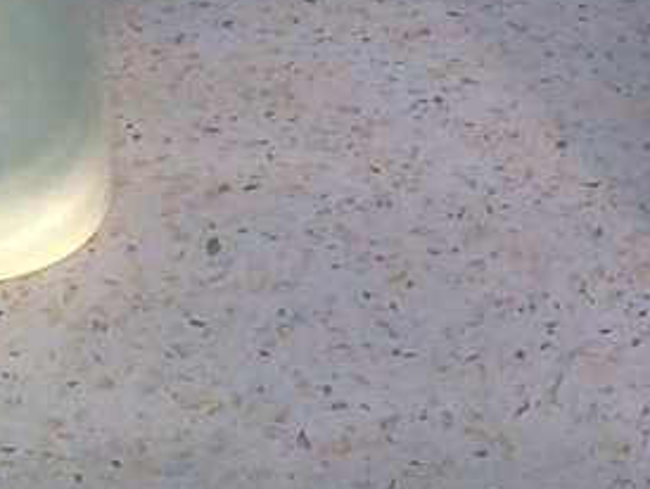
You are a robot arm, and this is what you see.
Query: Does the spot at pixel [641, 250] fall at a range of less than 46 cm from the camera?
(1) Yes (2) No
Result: (1)
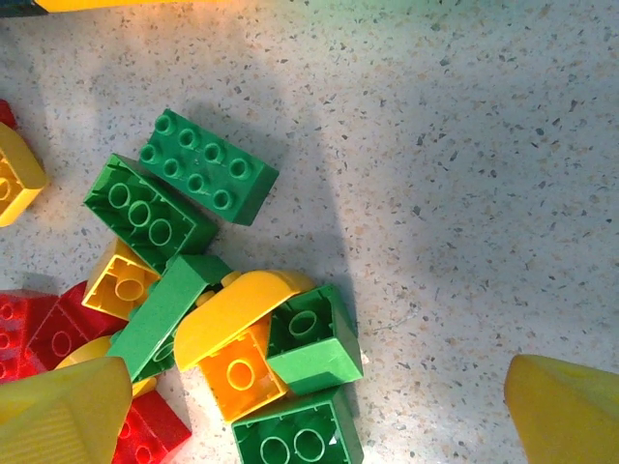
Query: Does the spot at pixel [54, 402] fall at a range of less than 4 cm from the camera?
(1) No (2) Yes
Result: (1)
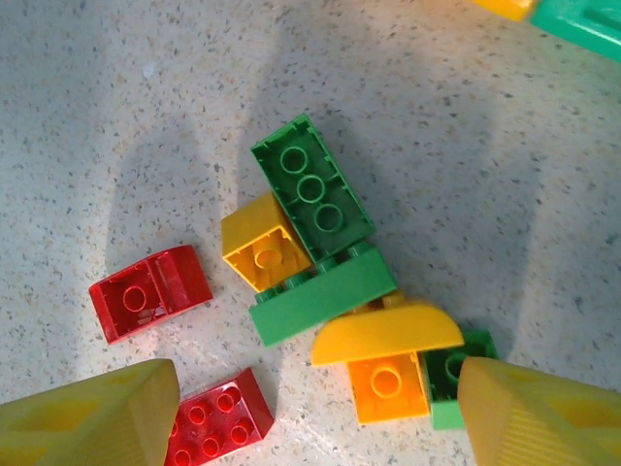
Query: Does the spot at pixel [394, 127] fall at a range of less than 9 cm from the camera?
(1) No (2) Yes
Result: (1)
